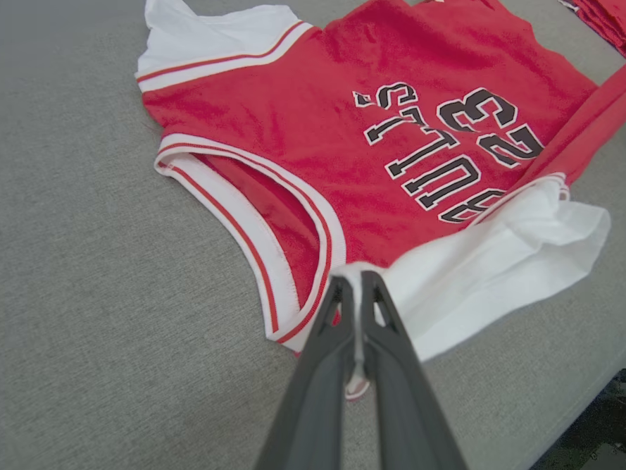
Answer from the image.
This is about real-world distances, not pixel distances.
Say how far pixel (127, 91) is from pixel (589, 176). ~39.6 cm.
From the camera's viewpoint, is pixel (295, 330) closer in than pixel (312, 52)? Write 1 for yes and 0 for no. 1
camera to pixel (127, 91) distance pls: ~28.9 cm.
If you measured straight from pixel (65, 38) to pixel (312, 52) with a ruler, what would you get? ~21.0 cm.
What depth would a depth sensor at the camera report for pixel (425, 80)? ~30.5 cm.
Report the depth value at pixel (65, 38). ~32.5 cm.
